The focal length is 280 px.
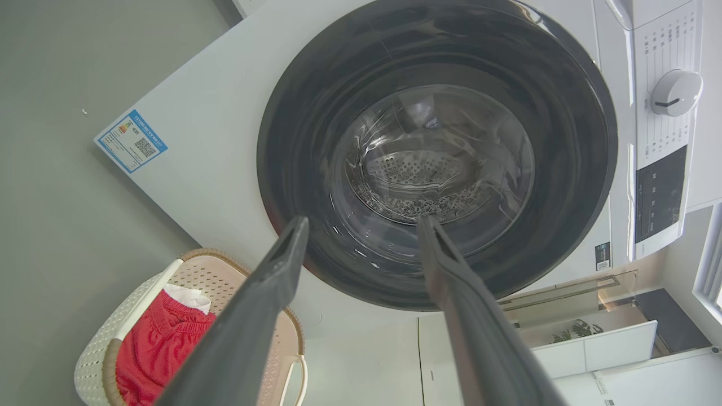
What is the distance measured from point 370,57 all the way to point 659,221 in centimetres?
57.5

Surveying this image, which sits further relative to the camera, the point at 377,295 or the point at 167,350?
the point at 377,295

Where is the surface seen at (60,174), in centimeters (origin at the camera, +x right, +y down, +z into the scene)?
(-46.7, -6.9, 40.3)

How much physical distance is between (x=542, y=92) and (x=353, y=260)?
0.367 m

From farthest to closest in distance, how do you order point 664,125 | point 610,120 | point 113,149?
1. point 113,149
2. point 664,125
3. point 610,120

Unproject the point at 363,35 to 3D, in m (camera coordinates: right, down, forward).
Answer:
(0.003, -0.207, 0.306)

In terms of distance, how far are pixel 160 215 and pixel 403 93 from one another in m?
0.512

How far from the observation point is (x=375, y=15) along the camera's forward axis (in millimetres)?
298

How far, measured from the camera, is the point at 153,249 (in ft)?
1.651

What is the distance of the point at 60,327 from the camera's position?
34.9cm

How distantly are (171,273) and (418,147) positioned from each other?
1.288 feet

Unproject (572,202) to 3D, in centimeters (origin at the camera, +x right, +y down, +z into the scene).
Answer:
(29.0, -2.1, 36.9)

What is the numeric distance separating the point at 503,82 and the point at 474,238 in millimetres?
253

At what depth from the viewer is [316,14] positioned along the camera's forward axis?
0.316 m

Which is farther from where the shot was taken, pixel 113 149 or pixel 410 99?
pixel 113 149

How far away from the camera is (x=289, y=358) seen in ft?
1.729

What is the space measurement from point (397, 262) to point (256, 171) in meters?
0.292

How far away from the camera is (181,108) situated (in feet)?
1.297

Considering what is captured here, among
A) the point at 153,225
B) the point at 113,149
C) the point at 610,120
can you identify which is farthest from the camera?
the point at 153,225

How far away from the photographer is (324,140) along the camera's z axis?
392mm

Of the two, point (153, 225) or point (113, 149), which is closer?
point (113, 149)

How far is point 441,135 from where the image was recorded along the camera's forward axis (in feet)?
1.312

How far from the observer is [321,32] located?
32.1 cm
